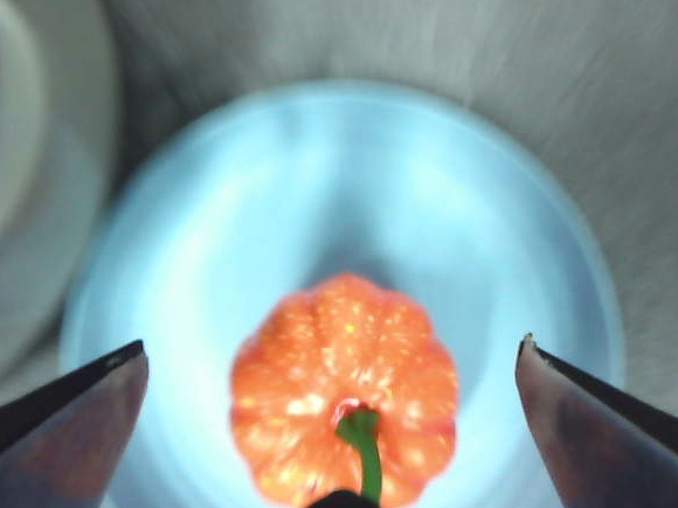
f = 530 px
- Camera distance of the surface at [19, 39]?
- 10.3 centimeters
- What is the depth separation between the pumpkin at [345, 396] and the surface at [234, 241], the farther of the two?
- 6.1 centimeters
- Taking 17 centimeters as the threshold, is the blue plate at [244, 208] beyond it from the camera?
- yes
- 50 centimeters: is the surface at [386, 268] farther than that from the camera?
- no
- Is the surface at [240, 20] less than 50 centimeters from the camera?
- yes
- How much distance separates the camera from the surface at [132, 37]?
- 22.9 centimeters
